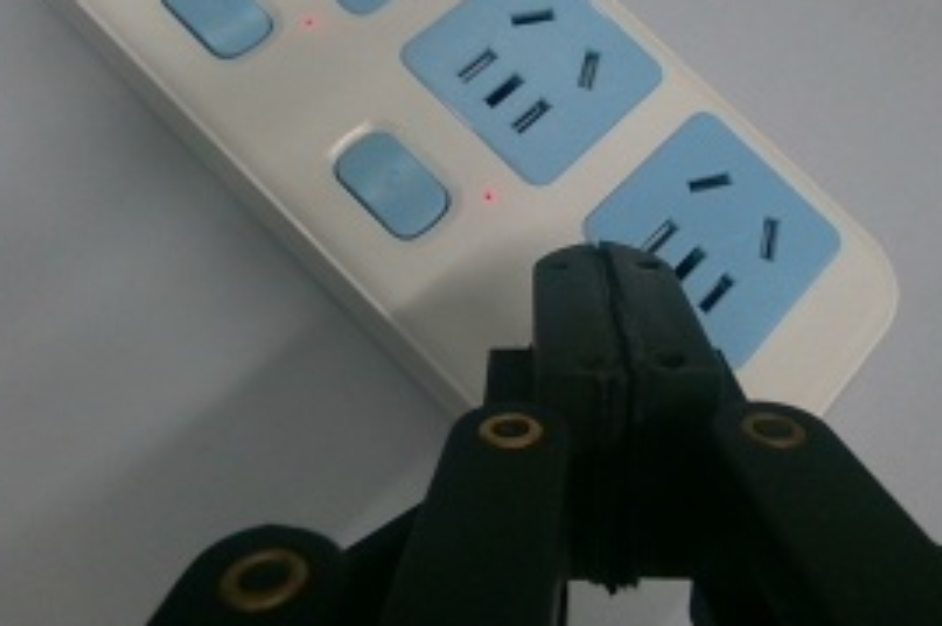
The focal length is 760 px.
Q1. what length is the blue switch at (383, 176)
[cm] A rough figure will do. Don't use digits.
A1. Two centimetres

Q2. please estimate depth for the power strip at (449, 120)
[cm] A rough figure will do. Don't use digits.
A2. Thirteen centimetres

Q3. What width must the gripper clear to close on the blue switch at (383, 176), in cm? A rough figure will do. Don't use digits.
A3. One centimetre

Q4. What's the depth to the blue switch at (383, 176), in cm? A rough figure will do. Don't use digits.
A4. Twelve centimetres

